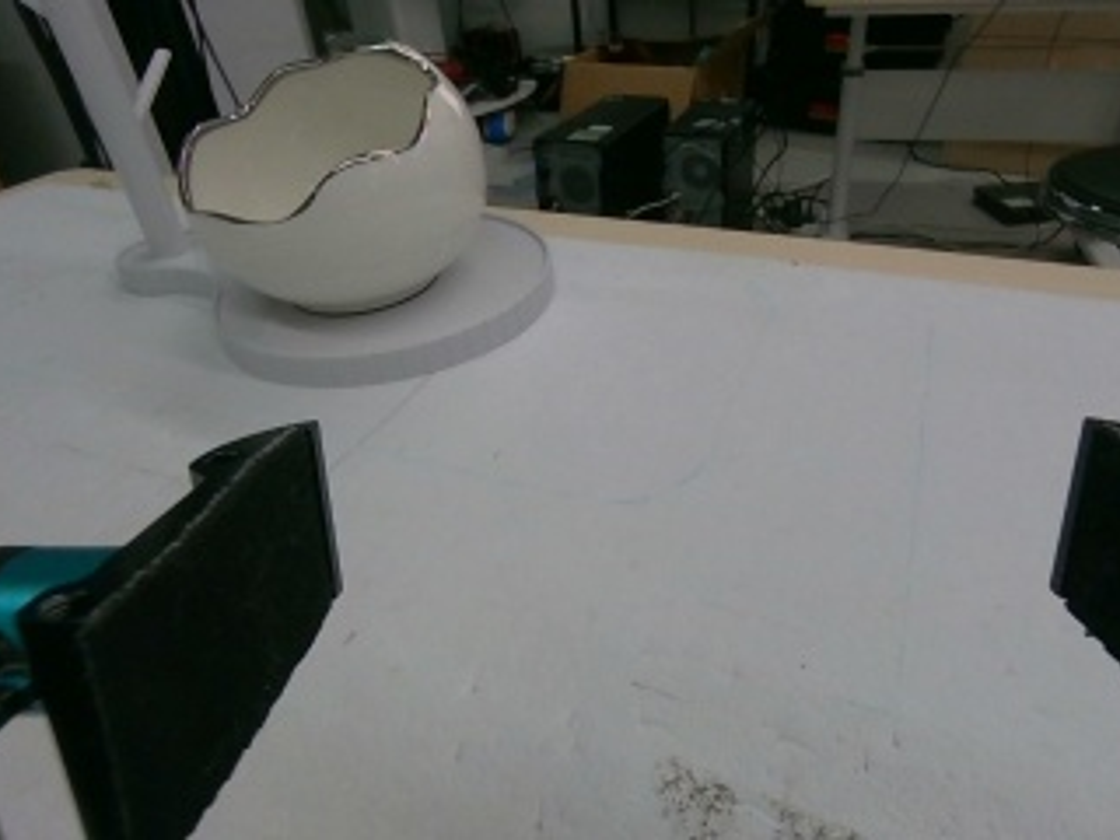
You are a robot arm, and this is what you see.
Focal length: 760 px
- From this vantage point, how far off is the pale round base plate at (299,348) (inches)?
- That's 13.1 in.
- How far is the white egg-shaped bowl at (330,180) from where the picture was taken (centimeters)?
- Depth: 29.2 cm.
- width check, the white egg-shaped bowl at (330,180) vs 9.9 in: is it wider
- No
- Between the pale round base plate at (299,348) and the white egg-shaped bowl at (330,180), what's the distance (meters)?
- The distance is about 0.079 m.
